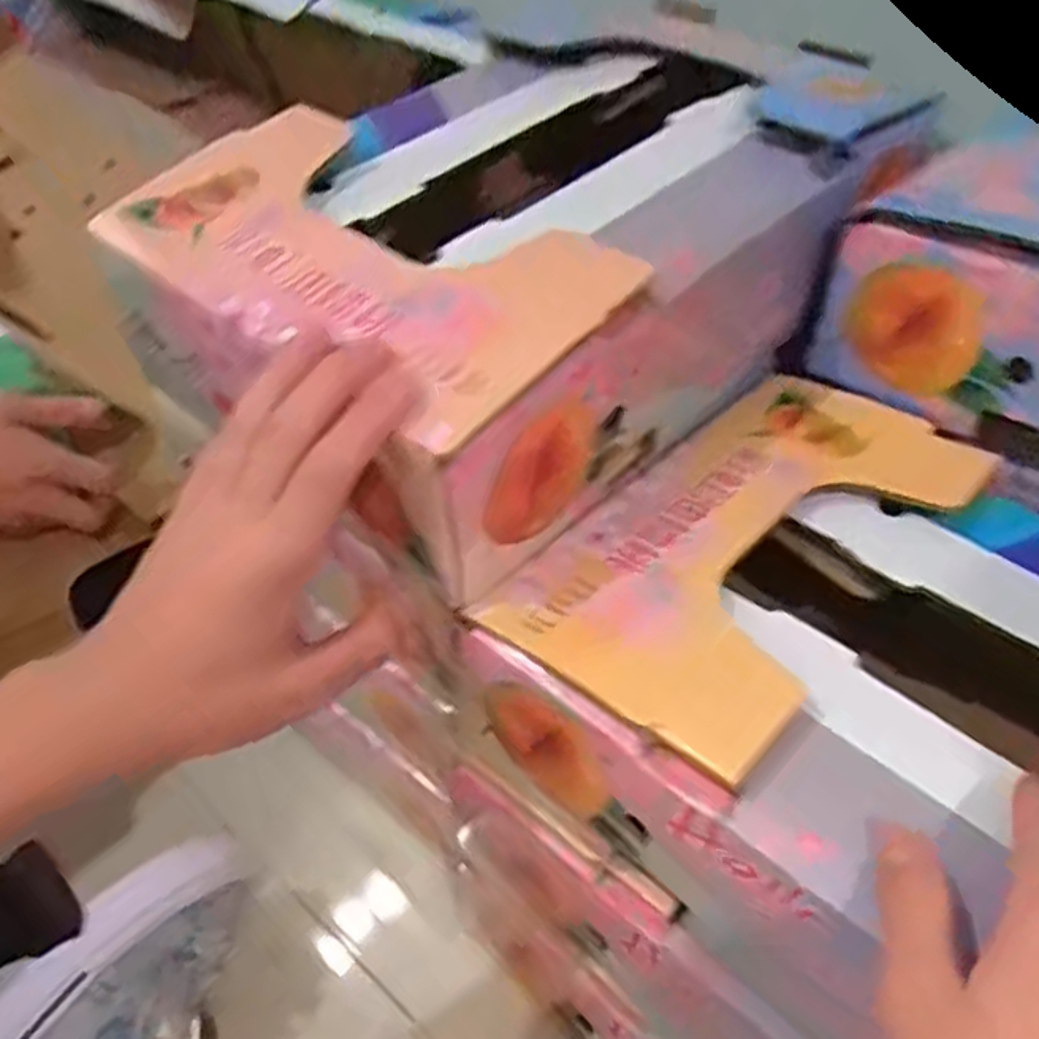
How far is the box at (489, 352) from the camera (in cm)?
48.0
